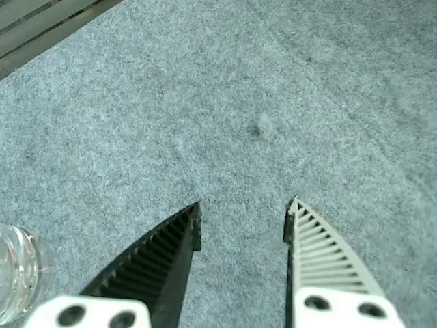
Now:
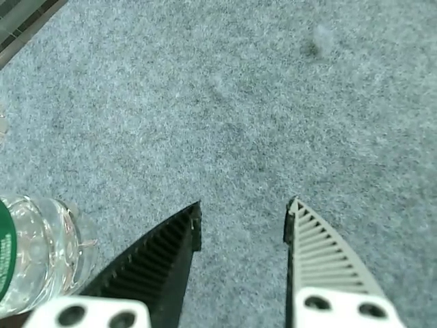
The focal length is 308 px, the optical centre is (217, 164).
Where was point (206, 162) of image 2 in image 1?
[161, 209]
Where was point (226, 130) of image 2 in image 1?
[181, 184]
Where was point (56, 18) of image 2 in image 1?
[42, 58]
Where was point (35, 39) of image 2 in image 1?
[18, 72]
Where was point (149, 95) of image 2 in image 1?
[119, 143]
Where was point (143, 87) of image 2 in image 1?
[114, 136]
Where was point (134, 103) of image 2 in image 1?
[104, 148]
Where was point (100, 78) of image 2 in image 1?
[76, 121]
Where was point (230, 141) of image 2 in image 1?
[183, 194]
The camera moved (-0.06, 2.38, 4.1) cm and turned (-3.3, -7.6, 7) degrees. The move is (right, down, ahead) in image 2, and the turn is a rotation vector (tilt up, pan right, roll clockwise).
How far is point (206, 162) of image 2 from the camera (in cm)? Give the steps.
In image 1: (161, 209)
Lens distortion: small
With the camera's turn undone = (161, 209) rotated by (3.3, 7.6, -7) degrees = (207, 194)
Parallax in y = 194 − 162 = 32 px
Pixels from centre = 194 − 164 = 30 px
Depth = (focal length × move down − pixels from centre × move ahead) ÷ parallax = (308 × 2.38 − 30 × 4.1) ÷ 32 = (733.04 − 123) ÷ 32 = 610.04 ÷ 32 = 19.1 cm
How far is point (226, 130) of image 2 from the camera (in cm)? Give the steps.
In image 1: (181, 184)
Lens distortion: small
With the camera's turn undone = (181, 184) rotated by (3.3, 7.6, -7) degrees = (224, 168)
Parallax in y = 168 − 130 = 38 px
Pixels from centre = 168 − 164 = 4 px
Depth = (focal length × move down − pixels from centre × move ahead) ÷ parallax = (308 × 2.38 − 4 × 4.1) ÷ 38 = (733.04 − 16.4) ÷ 38 = 716.64 ÷ 38 = 18.9 cm
